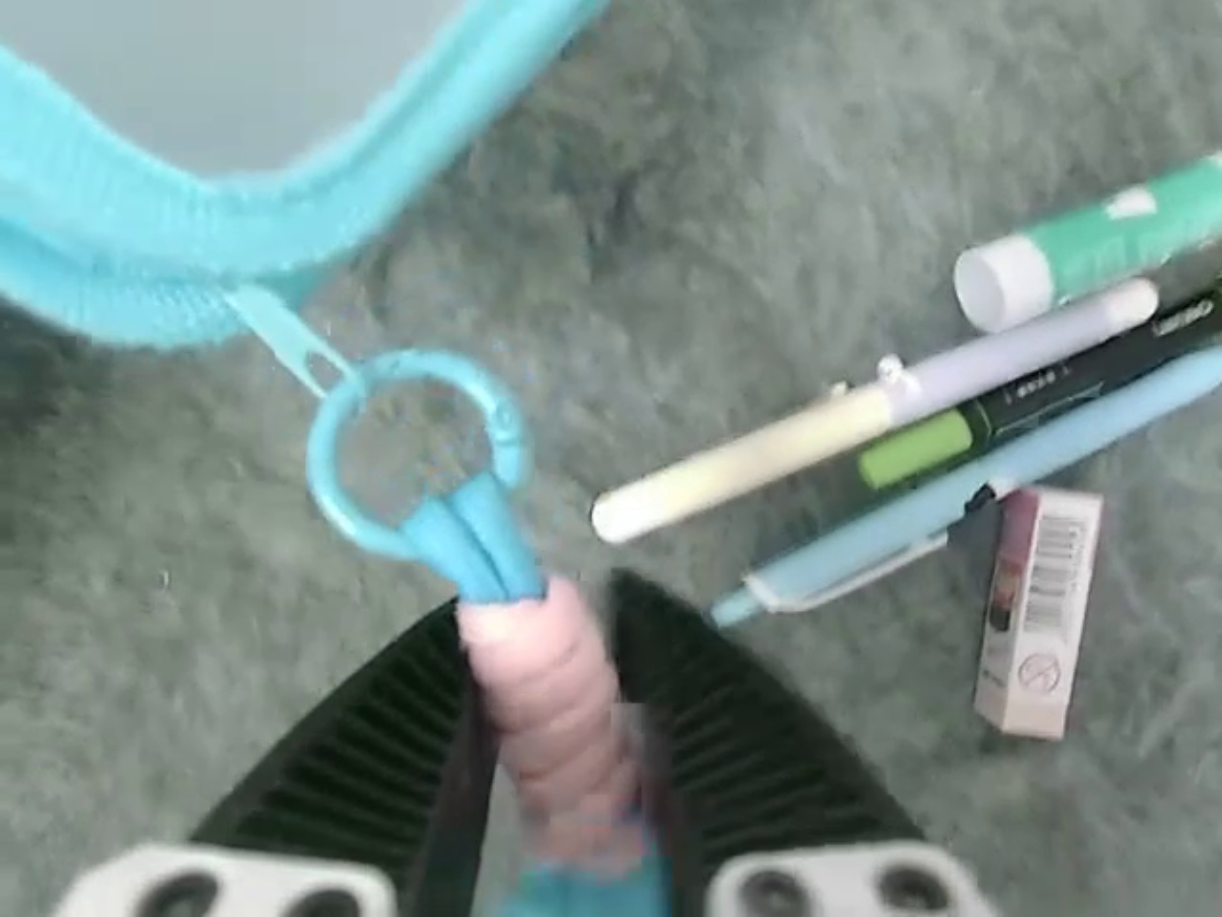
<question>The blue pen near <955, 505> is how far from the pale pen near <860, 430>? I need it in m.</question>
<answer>~0.029 m.</answer>
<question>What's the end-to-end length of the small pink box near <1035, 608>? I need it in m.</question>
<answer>~0.059 m.</answer>
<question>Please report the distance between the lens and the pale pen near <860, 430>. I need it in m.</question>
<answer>~0.200 m.</answer>
